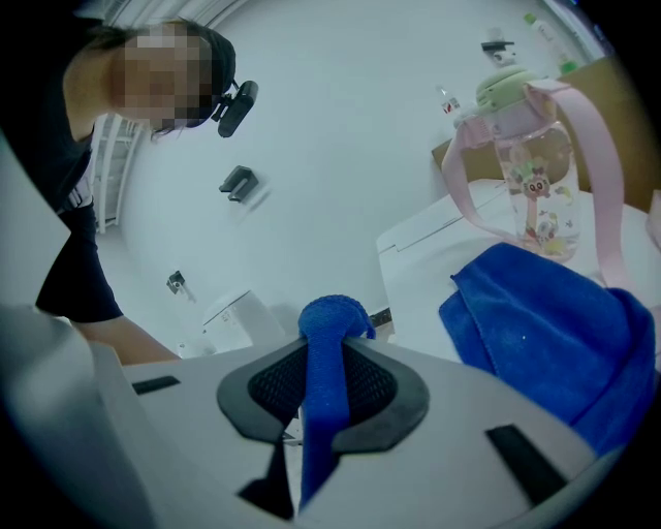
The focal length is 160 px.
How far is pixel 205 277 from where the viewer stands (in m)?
1.008

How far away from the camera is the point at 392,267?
12.13 inches

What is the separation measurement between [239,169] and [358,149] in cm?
55.7

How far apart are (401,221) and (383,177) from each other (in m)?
0.211

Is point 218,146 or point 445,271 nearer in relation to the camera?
point 445,271

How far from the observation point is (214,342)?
0.732 m

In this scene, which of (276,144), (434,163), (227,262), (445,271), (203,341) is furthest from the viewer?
(203,341)

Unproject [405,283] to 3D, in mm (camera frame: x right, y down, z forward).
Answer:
(128, 39, 241)

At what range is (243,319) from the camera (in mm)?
625

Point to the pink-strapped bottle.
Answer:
(532, 196)

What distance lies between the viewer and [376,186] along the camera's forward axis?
0.624 metres

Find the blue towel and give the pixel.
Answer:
(536, 351)

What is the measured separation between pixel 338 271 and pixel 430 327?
64.6cm

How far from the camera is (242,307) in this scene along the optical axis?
25.80 inches

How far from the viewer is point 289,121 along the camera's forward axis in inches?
22.73

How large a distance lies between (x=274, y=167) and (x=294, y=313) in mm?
833

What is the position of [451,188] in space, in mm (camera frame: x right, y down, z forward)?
(163, -94, 162)

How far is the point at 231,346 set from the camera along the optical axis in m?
0.671

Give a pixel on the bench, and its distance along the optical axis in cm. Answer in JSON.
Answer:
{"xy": [435, 270], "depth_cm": 21.6}

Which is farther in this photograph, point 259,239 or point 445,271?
point 259,239
